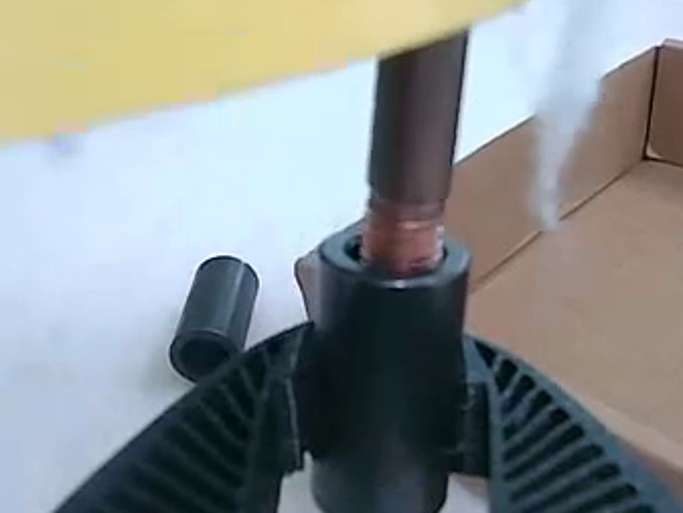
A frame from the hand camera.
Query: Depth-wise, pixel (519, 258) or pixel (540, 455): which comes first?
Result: Pixel (540, 455).
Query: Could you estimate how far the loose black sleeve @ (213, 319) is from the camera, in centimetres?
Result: 23.5 centimetres.
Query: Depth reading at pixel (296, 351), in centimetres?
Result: 12.2 centimetres.
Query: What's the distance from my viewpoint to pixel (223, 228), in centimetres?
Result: 30.6 centimetres.
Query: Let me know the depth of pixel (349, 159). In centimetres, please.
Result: 34.2 centimetres.
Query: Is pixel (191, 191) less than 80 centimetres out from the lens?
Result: Yes.
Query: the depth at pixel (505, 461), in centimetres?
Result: 10.2 centimetres.
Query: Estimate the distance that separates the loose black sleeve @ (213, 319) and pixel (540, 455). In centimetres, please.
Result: 14.4 centimetres.
